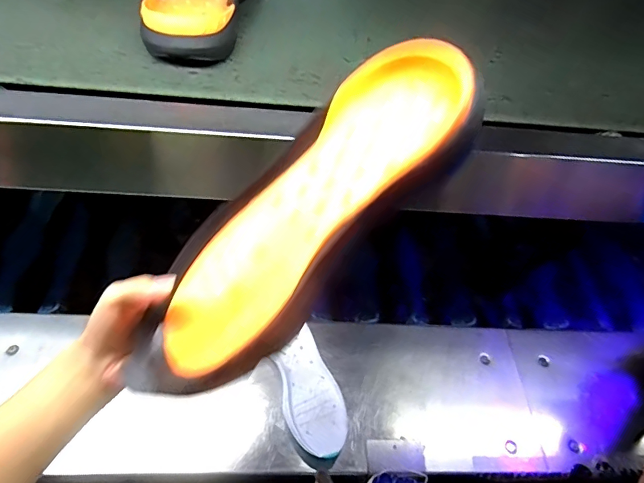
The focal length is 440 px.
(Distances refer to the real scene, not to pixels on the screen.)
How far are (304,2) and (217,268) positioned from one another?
1.382 ft

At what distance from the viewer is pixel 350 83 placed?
1.055ft

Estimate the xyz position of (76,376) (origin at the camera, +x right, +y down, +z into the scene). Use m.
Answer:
(-0.183, 0.100, 0.318)

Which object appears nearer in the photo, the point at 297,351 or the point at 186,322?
the point at 186,322

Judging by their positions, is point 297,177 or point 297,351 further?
point 297,351

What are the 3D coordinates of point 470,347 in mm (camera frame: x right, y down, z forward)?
(253, 182, 772)

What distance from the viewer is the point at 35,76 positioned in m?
0.417

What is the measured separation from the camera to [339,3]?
1.925 ft

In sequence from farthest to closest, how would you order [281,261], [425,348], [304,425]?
[425,348]
[304,425]
[281,261]

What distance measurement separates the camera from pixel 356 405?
699 millimetres

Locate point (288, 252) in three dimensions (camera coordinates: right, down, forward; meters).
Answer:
(-0.024, 0.007, 0.313)

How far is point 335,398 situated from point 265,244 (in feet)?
1.400

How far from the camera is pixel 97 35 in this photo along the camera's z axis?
18.57 inches

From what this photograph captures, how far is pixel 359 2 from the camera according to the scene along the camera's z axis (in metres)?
0.591

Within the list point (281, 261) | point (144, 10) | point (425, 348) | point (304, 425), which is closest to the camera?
point (281, 261)

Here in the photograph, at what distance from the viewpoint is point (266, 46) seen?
1.649ft

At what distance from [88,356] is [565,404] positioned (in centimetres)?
74.0

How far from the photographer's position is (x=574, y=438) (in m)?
0.719

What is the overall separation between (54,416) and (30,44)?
15.12 inches

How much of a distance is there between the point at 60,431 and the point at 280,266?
20.6 centimetres

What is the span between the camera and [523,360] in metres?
0.785

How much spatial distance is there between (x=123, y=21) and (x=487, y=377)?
0.745m

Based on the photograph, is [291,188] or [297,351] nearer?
[291,188]
